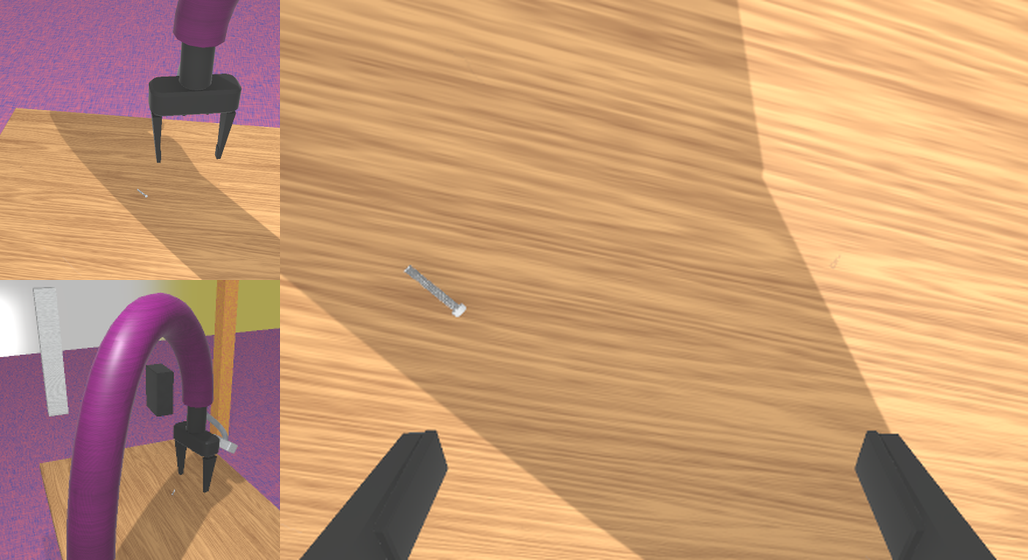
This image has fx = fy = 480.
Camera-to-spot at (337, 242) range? 0.157m.
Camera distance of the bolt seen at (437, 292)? 0.164m.
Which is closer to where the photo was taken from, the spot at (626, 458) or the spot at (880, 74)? The spot at (880, 74).
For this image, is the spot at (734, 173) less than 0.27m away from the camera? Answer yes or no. Yes.
